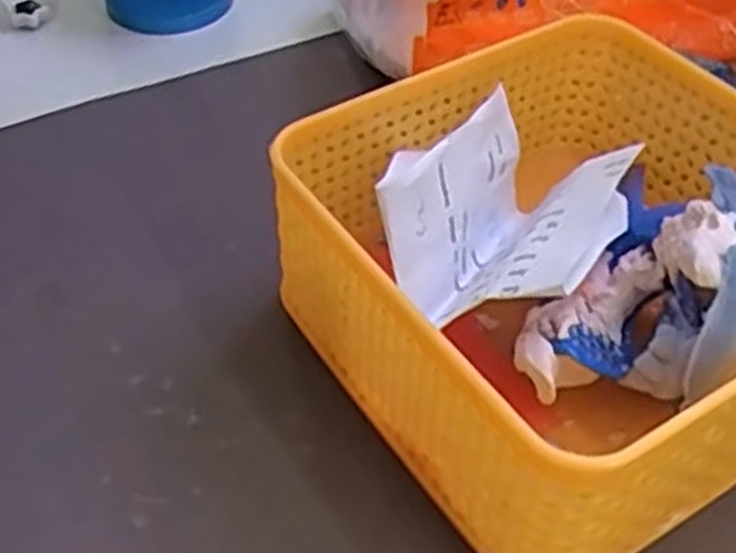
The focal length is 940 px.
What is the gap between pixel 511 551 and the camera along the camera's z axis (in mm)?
224

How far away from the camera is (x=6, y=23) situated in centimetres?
40.8

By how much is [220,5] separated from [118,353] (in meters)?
0.195

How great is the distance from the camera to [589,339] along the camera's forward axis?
0.248m

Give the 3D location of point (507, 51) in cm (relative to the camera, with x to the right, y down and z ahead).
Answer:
(4.3, -7.0, 29.0)

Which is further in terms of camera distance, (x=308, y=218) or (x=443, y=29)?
(x=443, y=29)

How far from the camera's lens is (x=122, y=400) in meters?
0.271

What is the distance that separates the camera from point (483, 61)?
0.942 feet

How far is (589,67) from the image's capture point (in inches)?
12.21

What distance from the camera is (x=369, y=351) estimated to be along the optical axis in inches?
9.73

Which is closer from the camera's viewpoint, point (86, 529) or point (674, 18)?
point (86, 529)

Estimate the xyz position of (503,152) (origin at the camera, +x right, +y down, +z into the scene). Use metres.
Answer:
(0.042, -0.038, 0.292)

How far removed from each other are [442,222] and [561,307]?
41mm

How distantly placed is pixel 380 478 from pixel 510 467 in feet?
0.198

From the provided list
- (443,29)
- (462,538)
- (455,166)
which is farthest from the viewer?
(443,29)

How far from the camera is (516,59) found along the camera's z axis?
295mm

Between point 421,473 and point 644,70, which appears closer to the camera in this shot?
point 421,473

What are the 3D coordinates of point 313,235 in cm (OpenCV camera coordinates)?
(-1.4, -1.1, 24.5)

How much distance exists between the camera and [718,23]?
385 millimetres

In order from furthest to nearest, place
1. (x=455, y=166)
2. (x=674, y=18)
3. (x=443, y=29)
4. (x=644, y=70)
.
1. (x=674, y=18)
2. (x=443, y=29)
3. (x=644, y=70)
4. (x=455, y=166)

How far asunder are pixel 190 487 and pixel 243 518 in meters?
0.017

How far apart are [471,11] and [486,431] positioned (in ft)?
0.634

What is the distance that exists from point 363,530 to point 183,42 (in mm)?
254
